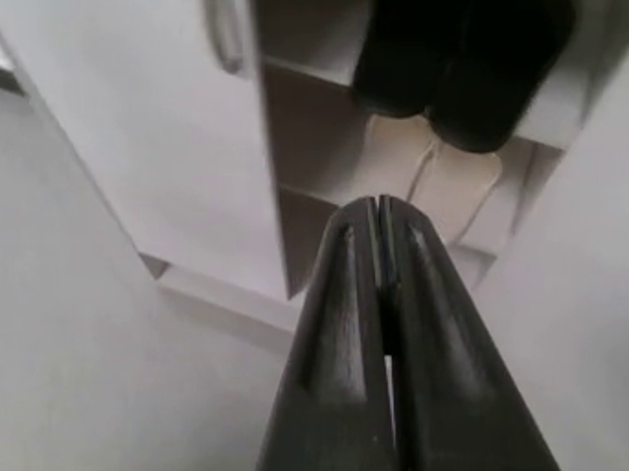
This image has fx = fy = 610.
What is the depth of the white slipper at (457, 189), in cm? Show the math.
Real span ≈ 8.9 cm
Edges: (423, 168), (481, 204)
Apparent span = √((481 - 423)² + (204 - 168)²) = 68 px
Depth = focal length × real span / apparent span = 610 × 8.9 / 68 = 79.8 cm
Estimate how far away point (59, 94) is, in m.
0.644
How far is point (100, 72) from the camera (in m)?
0.587
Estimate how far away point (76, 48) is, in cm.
56.2
